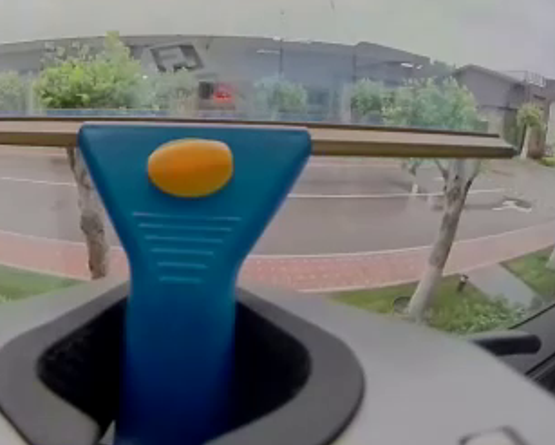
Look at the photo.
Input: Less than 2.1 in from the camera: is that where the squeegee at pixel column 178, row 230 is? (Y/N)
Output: N.
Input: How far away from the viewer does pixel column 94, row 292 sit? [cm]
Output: 7.5
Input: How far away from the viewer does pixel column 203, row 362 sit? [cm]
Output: 7.7
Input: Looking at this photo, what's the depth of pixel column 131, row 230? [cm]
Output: 7.5
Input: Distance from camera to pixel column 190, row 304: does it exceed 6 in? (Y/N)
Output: N.
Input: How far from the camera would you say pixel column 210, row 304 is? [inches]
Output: 3.1
